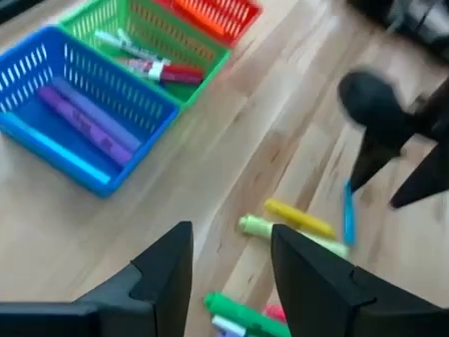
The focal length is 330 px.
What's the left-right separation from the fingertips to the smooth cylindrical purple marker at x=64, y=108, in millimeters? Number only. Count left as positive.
155
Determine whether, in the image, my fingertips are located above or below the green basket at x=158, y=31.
below
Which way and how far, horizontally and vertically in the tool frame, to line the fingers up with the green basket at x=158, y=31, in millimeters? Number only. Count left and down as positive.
[72, -95]
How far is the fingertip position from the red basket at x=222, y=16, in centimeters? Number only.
42.9
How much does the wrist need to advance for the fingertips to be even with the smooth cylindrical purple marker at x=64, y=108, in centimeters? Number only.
23.1
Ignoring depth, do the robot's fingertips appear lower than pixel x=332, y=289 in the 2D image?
no
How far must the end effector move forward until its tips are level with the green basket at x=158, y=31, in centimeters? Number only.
33.4
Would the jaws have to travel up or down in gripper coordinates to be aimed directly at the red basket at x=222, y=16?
up
